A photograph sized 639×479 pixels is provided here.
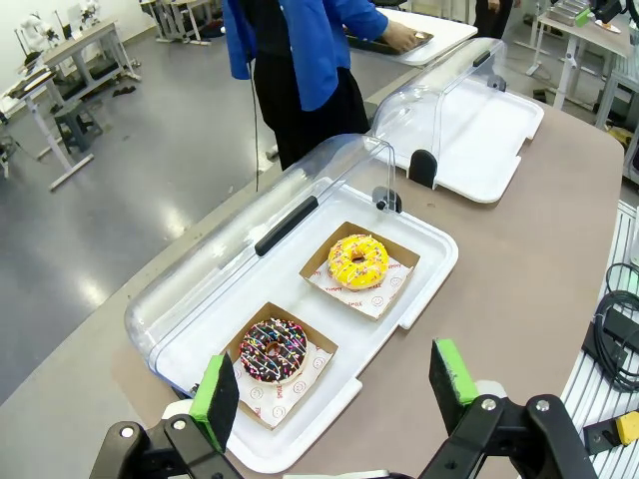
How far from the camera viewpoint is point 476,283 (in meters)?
0.54

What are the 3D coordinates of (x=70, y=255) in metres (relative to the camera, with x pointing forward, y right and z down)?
(1.712, -1.409, 0.063)

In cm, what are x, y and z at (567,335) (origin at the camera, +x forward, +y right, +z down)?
(45.6, 38.5, 14.1)

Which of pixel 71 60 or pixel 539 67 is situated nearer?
pixel 539 67

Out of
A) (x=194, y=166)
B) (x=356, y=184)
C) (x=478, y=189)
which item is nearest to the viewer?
(x=356, y=184)

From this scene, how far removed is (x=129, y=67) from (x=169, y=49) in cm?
65.3

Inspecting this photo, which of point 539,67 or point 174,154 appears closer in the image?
point 174,154

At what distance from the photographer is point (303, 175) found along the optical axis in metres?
0.45

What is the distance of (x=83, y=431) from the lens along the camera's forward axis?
1.06 m

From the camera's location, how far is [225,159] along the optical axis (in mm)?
2083

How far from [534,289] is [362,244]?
0.29 m

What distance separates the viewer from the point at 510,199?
637 millimetres

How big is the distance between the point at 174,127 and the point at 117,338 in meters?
1.66

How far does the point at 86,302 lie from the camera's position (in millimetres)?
1508

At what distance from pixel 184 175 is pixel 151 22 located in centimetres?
385.5

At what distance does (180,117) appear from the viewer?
2486mm

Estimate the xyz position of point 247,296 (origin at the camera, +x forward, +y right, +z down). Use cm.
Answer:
(55.6, -11.3, 8.2)

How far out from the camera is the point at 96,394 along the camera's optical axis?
115.7cm

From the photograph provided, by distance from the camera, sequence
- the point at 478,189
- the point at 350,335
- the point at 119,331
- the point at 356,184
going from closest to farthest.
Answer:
1. the point at 350,335
2. the point at 356,184
3. the point at 478,189
4. the point at 119,331

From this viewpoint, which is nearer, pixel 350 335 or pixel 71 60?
pixel 350 335

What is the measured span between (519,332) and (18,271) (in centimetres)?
247.9

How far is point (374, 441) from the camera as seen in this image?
411 millimetres

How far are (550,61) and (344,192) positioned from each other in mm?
3461
